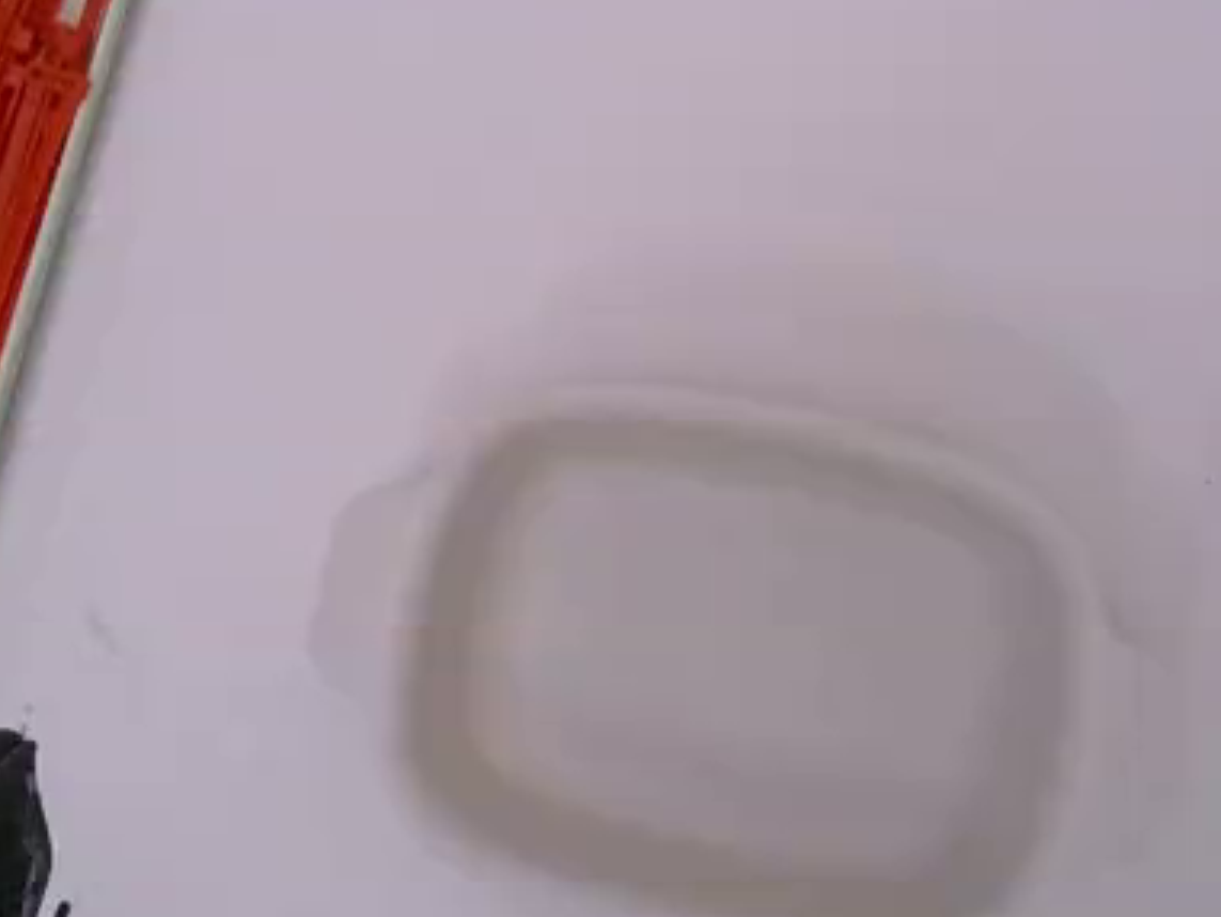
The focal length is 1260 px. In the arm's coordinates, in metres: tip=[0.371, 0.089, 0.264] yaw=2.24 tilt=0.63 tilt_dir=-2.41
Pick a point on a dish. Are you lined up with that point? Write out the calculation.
Dish: pixel (735, 642)
Spot straight below the gripper: (700, 619)
Gap right in the image ≈ 0.011 m
Gap up in the image ≈ -0.007 m
Image right, in the arm's axes = (cos(yaw), sin(yaw)) = (cos(2.24), sin(2.24)) = (-0.620, 0.784)
Image up, in the arm's axes = (-sin(yaw), cos(yaw)) = (-0.784, -0.620)
Move = gap right · image right + gap up · image up = 0.011 · (-0.620, 0.784) + (-0.007) · (-0.784, -0.620) = (-0.001, 0.013) m
Goal = tip + move = (0.371, 0.089) + (-0.001, 0.013) = (0.370, 0.102) m
Distance to move = √((-0.001)² + 0.013²) = 0.013 m
Lined up (within 0.02 m)? 0.013 < 0.02, so yes
